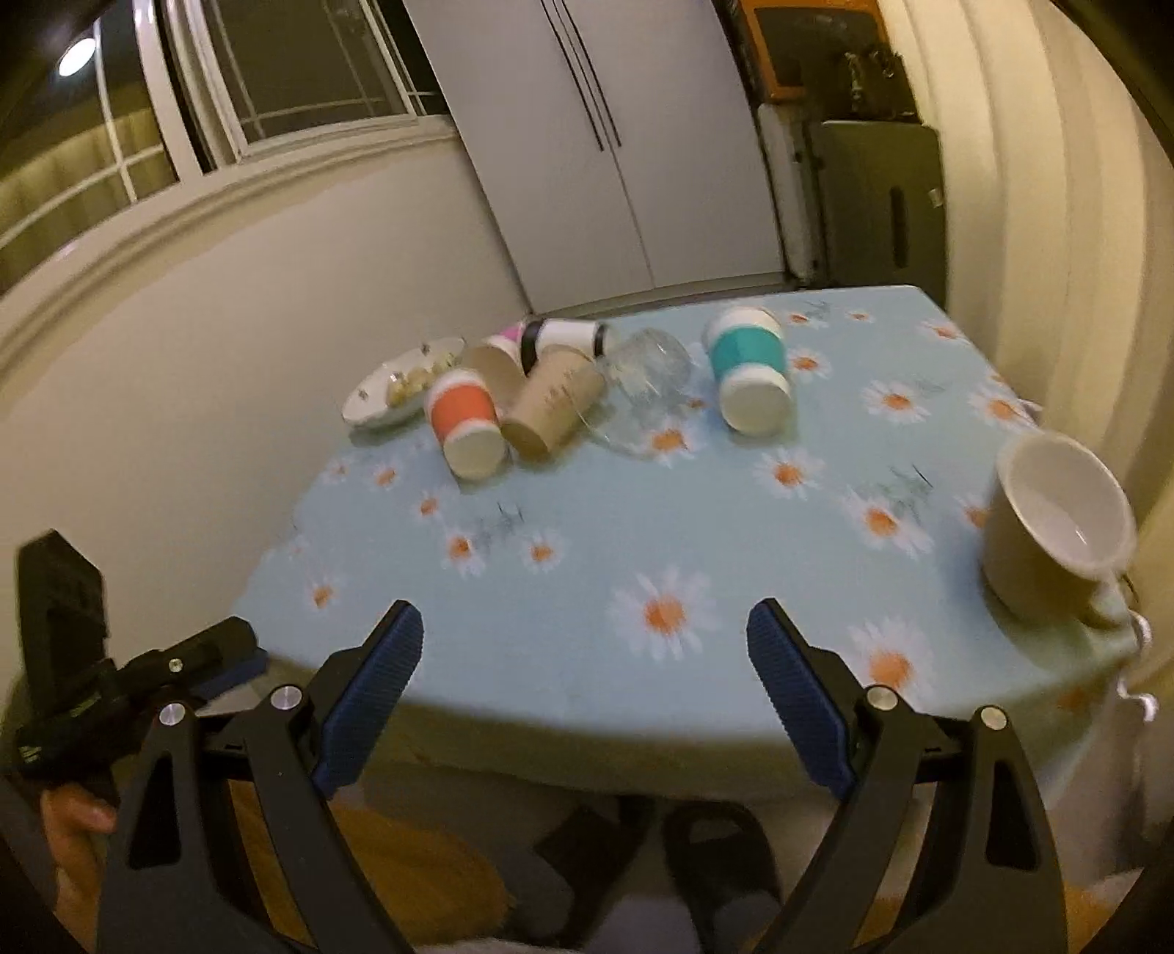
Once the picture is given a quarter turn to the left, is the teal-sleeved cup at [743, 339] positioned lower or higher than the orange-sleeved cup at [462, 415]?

higher

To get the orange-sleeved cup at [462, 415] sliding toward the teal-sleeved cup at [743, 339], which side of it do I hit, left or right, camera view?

left

